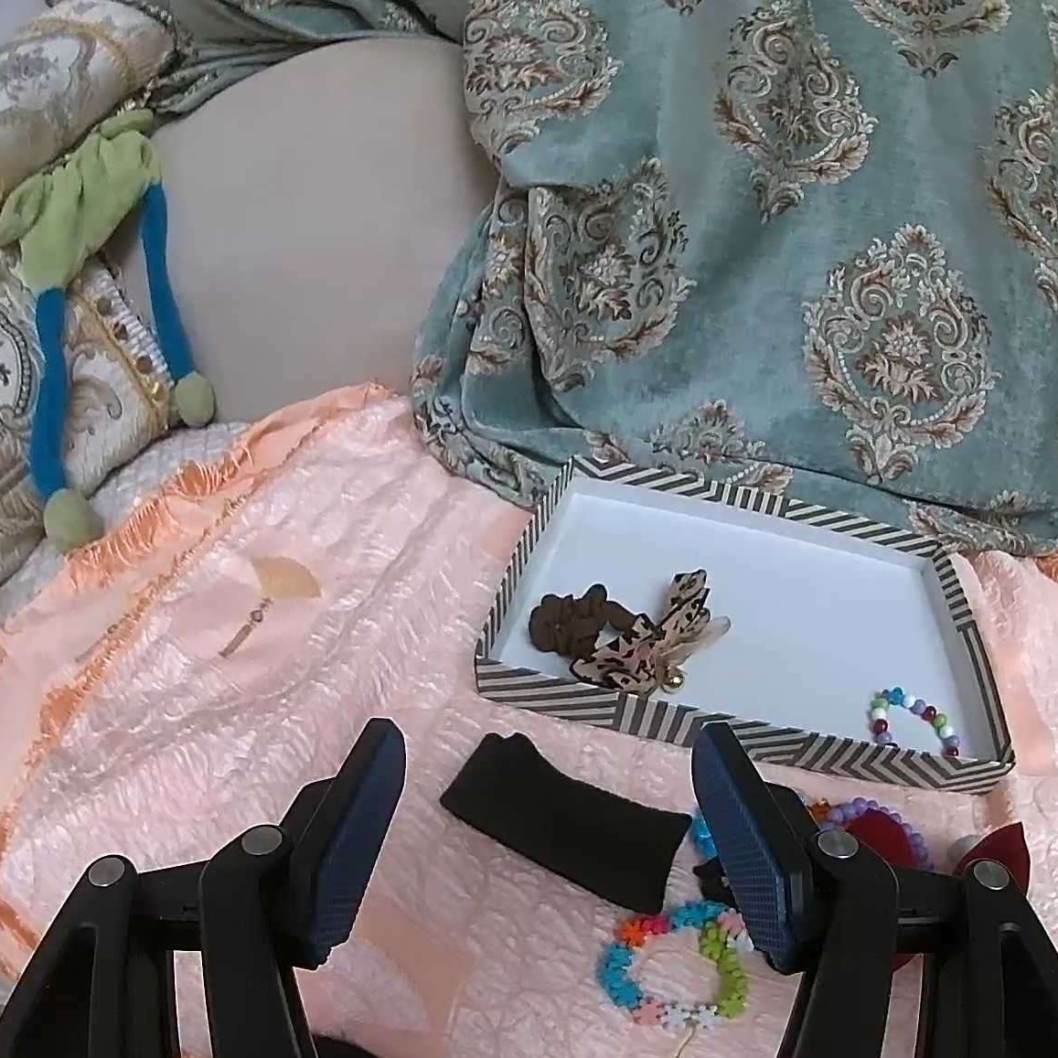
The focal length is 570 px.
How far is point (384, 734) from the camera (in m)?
0.104
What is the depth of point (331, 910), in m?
0.069
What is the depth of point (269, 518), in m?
0.428
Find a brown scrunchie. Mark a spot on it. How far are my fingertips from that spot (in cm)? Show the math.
Where the fingertips would meet: at (545, 746), depth ≈ 13.1 cm
Brown scrunchie: at (565, 625), depth ≈ 33.4 cm
Forward = object depth − fingertip depth = 33.4 − 13.1 = 20.3 cm
Right of the fingertips ≈ 1.2 cm
Down from the fingertips ≈ -2.0 cm
Distance = √(forward² + right² + down²) = √(20.3² + 1.2² + (-2.0)²) = 20.4 cm
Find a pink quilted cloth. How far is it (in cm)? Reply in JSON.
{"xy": [103, 724], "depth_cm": 26.7}
